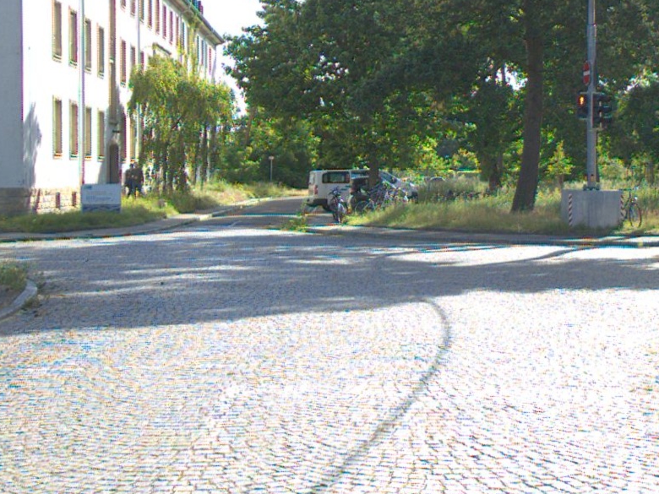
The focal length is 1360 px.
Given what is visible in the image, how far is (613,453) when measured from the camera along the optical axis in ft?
25.4

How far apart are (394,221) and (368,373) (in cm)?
2895

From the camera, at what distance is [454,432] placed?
8.28 meters

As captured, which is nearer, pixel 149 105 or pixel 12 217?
pixel 12 217

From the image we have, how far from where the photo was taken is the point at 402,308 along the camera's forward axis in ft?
51.4

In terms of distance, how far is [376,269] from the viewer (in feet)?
74.1

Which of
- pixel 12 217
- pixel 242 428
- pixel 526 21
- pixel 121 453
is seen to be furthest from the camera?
pixel 12 217

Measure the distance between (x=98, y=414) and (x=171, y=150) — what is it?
189 feet

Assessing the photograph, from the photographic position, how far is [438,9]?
41228 millimetres

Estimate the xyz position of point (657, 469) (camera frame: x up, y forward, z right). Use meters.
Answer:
(-1.16, 7.44, 1.80)

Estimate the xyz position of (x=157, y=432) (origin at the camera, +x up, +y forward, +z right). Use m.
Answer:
(-1.08, 8.46, -1.04)

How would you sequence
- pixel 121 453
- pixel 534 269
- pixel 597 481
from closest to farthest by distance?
pixel 597 481, pixel 121 453, pixel 534 269

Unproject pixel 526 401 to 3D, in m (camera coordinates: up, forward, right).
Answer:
(-1.02, 9.44, 1.37)

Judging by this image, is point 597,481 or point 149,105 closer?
point 597,481

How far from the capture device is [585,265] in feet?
76.2

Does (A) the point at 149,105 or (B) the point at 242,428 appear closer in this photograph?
(B) the point at 242,428

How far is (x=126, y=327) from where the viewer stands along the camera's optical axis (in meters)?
14.5

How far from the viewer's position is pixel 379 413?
895 centimetres

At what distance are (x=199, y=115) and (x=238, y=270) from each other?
1680 inches

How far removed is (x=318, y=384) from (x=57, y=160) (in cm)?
4224

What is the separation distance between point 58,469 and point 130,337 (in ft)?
20.3

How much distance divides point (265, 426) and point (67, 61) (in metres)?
46.2

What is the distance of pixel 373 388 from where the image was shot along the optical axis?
995 cm
